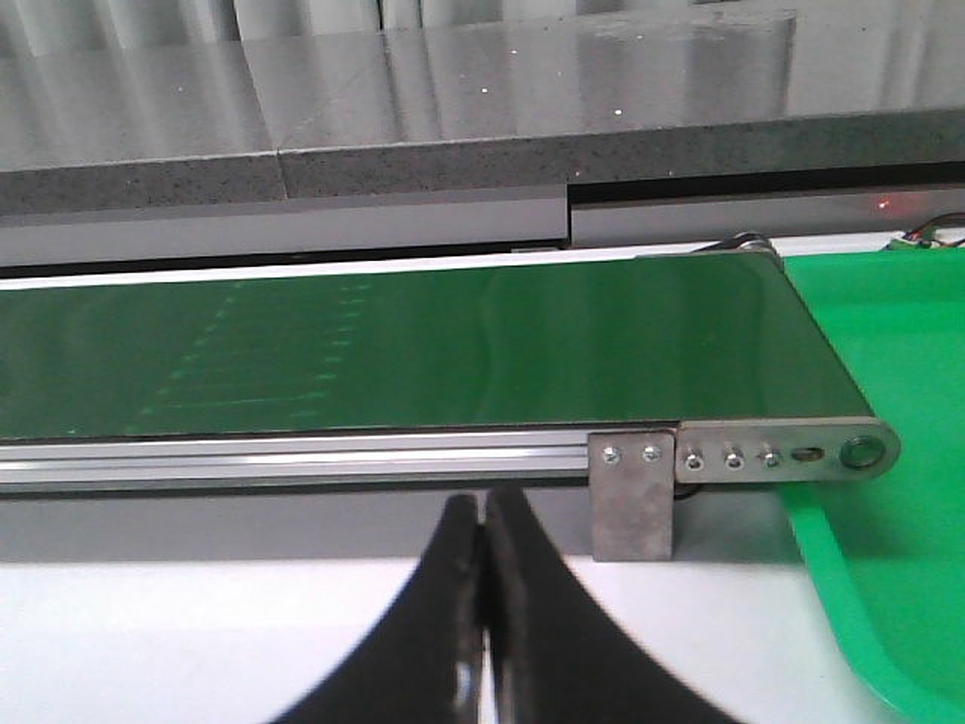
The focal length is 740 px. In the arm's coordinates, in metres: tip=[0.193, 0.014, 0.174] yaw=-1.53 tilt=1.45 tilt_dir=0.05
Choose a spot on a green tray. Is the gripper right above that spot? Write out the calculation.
Green tray: pixel (890, 557)
Going straight down, the gripper lands: below the image
Offset right in the image ≈ 0.141 m
Offset up in the image ≈ 0.133 m
Image right, in the arm's axes = (cos(yaw), sin(yaw)) = (cos(-1.53), sin(-1.53)) = (0.041, -0.999)
Image up, in the arm's axes = (-sin(yaw), cos(yaw)) = (0.999, 0.041)
Move = offset right × image right + offset up × image up = 0.141 × (0.041, -0.999) + 0.133 × (0.999, 0.041) = (0.139, -0.135) m
New position = tip + move = (0.193, 0.014) + (0.139, -0.135) = (0.332, -0.121) m
Distance to move = √(0.139² + (-0.135)²) = 0.194 m
Lined up (within 0.02 m)? 0.194 ≥ 0.02, so no
